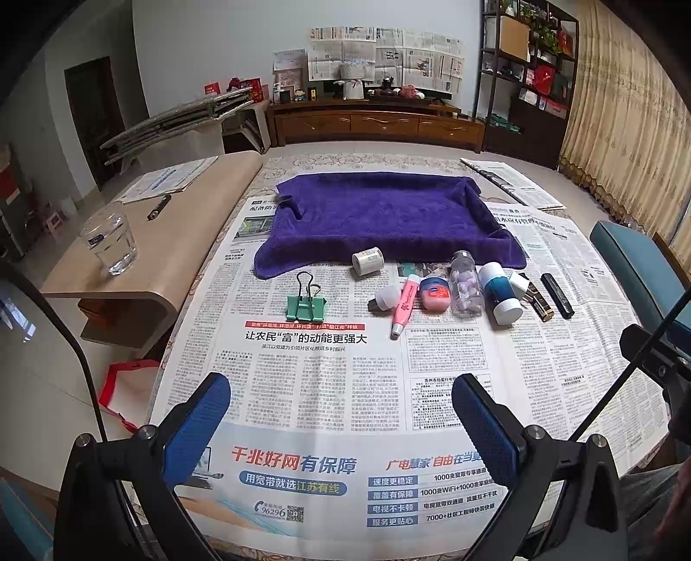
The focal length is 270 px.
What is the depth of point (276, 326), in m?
0.29
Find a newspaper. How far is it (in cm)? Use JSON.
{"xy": [341, 441], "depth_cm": 21.0}
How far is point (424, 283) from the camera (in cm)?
30.1
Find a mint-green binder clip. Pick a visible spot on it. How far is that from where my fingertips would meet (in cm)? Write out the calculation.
Where the fingertips would meet: pixel (341, 369), depth ≈ 13.1 cm
Mint-green binder clip: pixel (303, 308), depth ≈ 29.6 cm
Forward = object depth − fingertip depth = 29.6 − 13.1 = 16.5 cm
Right of the fingertips ≈ -4.3 cm
Down from the fingertips ≈ -2.5 cm
Distance = √(forward² + right² + down²) = √(16.5² + (-4.3)² + (-2.5)²) = 17.2 cm
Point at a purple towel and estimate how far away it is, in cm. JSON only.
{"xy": [329, 217], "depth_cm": 41.5}
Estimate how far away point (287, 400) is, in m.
0.23
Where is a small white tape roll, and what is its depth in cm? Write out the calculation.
Location: (368, 262)
Edge pixels: (353, 266), (382, 256)
Apparent size = √((382 − 353)² + (266 − 256)²) = 31 px
Physical size ≈ 3.8 cm
Distance from the camera = focal length × physical size ÷ apparent size = 270 × 3.8 ÷ 31 = 33.1 cm
